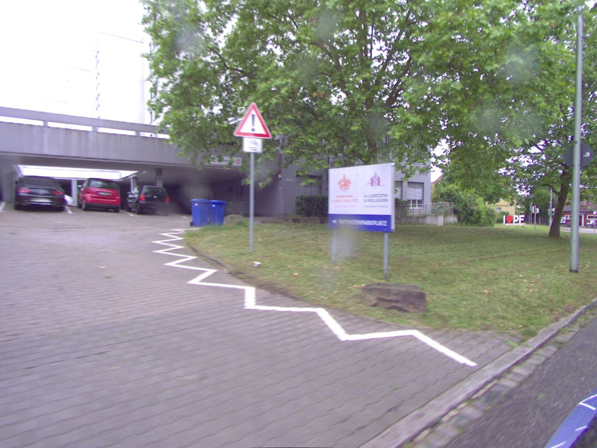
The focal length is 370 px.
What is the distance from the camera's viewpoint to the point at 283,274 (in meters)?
6.69

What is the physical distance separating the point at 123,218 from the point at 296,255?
427 inches

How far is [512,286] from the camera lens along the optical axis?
6.87m

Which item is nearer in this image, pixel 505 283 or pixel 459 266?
pixel 505 283

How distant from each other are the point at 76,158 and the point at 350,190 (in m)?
16.7

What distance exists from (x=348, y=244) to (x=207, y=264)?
4947mm

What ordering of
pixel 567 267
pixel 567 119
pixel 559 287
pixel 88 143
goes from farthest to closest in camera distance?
pixel 88 143 → pixel 567 119 → pixel 567 267 → pixel 559 287

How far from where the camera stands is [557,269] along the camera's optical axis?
9.02 meters

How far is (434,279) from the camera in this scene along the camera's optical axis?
7.21m

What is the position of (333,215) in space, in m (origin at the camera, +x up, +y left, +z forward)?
(0.18, -0.73, 7.68)

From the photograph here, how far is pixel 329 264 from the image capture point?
7.58 metres

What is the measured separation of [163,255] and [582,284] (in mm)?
8733

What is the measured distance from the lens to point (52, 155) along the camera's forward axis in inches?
690

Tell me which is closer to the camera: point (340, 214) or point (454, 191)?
point (340, 214)

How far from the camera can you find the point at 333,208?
7668mm

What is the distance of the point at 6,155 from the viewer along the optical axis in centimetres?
1714

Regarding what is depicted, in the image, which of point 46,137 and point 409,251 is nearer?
point 409,251

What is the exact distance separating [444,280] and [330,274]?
227cm

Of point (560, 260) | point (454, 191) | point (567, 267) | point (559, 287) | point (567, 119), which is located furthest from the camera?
point (454, 191)

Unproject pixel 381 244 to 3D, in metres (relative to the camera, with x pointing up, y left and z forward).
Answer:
(-0.60, -2.51, 11.29)

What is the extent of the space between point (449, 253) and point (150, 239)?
8.42 meters

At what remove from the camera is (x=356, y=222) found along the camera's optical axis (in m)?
7.28

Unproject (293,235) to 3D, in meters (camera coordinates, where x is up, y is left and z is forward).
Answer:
(-0.34, 0.17, 11.71)
